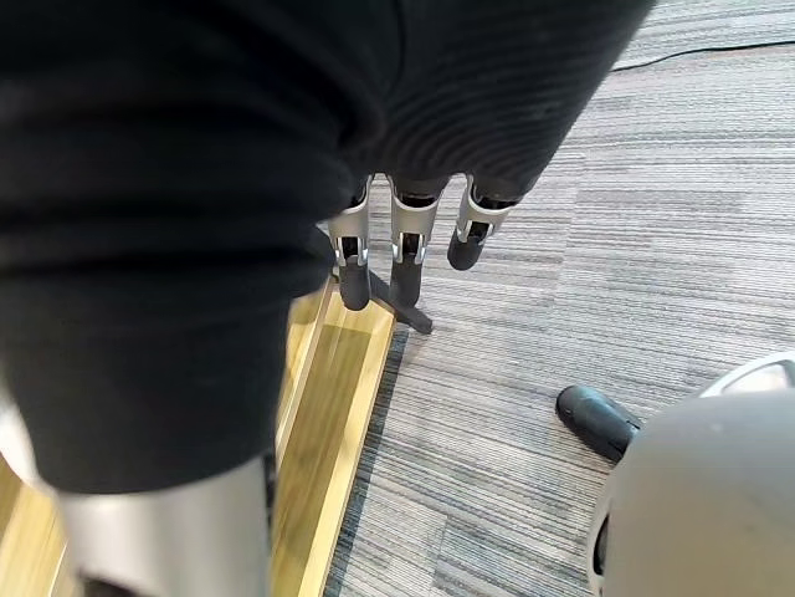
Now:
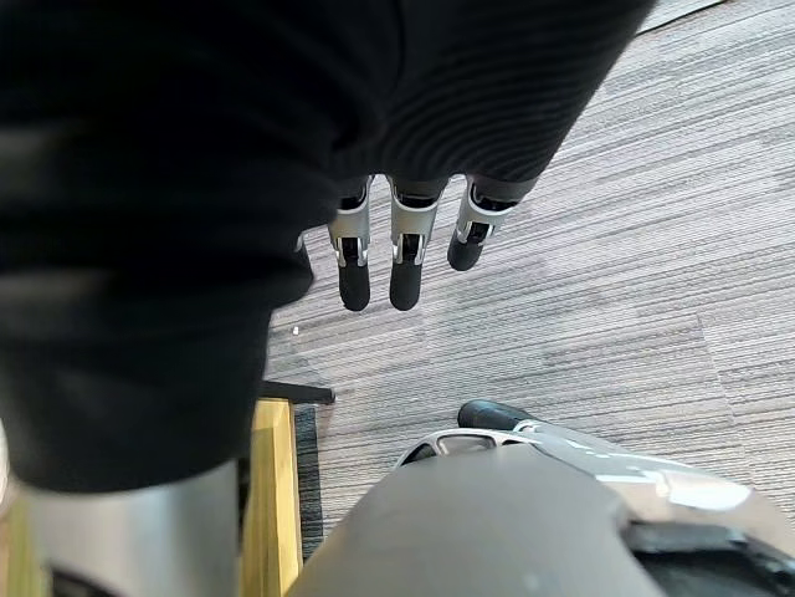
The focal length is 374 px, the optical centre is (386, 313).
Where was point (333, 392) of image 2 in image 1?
[433, 324]
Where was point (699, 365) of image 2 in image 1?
out of view
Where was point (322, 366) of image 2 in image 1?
[430, 296]
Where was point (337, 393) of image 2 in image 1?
[435, 327]
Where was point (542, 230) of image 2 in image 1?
[745, 234]
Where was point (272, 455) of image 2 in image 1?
[362, 359]
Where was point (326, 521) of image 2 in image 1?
[384, 438]
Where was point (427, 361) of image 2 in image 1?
[545, 329]
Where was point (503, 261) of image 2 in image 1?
[681, 254]
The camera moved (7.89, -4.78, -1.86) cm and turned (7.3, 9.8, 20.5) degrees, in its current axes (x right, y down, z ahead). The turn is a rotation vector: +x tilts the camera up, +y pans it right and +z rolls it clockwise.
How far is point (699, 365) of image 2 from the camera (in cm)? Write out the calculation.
In image 1: out of view, so can't triangulate
Depth by eye ≈ 46.0 cm
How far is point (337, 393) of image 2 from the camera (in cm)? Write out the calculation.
In image 1: (435, 327)
Lens distortion: small
Without the rotation = (435, 327) rotated by (-7.3, -9.8, -20.5) degrees = (382, 367)
Parallax in x = 382 - 337 = 45 px
Pixels from centre = 382 - 386 = -4 px
Depth = (focal length · move right - pixels from centre · move ahead) / parallax = (374 · 7.89 - (-4) · (-1.86)) / 45 = (2950.86 - 7.44) / 45 = 2943.42 / 45 = 65.4 cm
